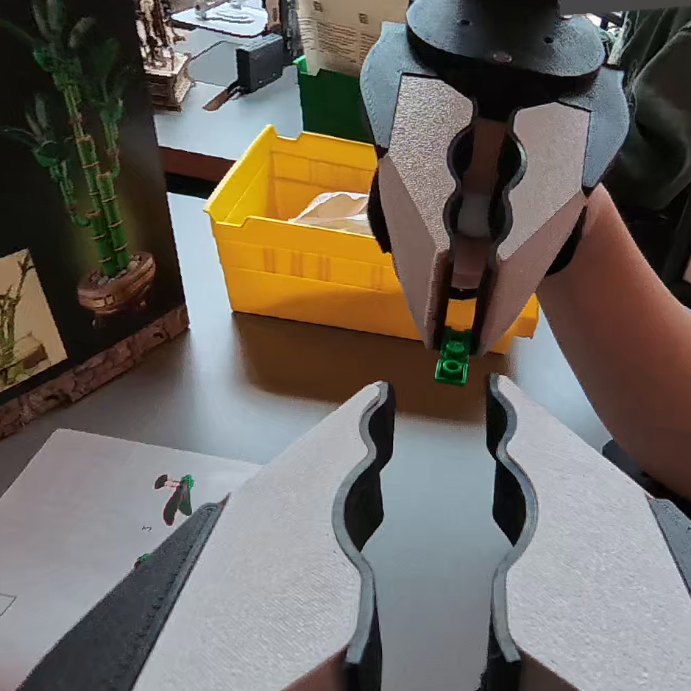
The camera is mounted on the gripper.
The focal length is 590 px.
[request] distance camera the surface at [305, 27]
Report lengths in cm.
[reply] about 80.8 centimeters
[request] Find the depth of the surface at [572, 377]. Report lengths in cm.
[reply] about 54.2 centimeters
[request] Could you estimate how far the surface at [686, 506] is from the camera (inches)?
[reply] about 15.2 inches
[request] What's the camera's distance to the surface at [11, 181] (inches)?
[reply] about 15.9 inches
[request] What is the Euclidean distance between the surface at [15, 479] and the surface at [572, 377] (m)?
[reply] about 0.452 meters
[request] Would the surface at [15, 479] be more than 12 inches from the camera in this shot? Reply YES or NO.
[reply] YES
